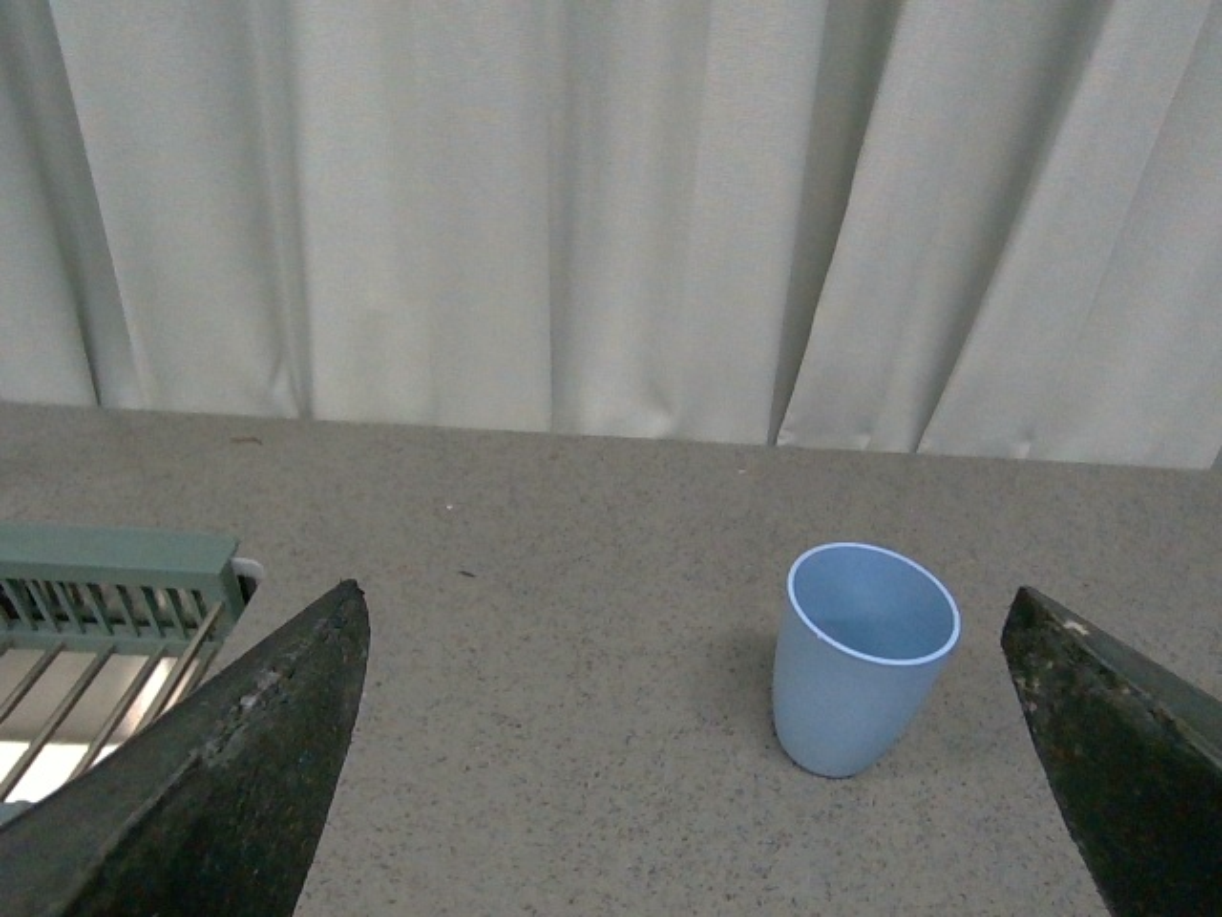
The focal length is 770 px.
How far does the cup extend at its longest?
117 mm
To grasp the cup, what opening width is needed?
75 mm
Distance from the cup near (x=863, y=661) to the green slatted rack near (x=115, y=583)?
460 mm
